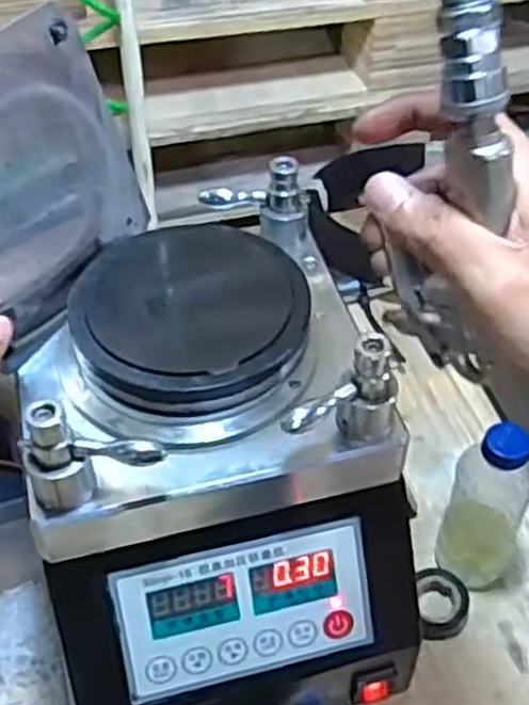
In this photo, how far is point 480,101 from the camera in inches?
11.32

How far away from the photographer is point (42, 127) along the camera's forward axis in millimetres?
513

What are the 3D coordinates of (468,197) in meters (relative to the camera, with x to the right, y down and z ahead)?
(0.076, -0.057, 0.309)

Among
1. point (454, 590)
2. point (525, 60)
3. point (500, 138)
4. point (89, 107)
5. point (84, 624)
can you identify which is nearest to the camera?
point (500, 138)

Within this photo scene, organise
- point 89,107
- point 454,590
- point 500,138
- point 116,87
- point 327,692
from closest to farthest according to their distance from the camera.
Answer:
point 500,138, point 89,107, point 327,692, point 454,590, point 116,87

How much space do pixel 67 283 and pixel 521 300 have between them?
1.117ft

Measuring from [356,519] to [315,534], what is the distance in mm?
27

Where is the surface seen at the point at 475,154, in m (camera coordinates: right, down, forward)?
(0.075, -0.071, 0.297)

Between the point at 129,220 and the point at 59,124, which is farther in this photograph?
the point at 129,220

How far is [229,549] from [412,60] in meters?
0.71

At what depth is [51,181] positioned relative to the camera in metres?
0.53

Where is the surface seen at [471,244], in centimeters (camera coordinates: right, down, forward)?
(7.5, -3.9, 30.1)

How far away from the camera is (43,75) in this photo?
50.8 cm

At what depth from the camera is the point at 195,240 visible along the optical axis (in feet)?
1.80

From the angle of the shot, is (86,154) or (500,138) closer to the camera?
(500,138)

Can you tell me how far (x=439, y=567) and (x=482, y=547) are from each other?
0.06 meters

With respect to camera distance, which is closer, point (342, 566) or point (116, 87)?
point (342, 566)

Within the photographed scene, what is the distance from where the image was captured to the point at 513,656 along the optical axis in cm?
64.2

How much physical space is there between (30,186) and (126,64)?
380 mm

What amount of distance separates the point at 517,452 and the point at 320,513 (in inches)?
6.07

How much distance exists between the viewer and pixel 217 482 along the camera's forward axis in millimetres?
475

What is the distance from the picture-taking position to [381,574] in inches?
20.69

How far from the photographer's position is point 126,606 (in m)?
0.49
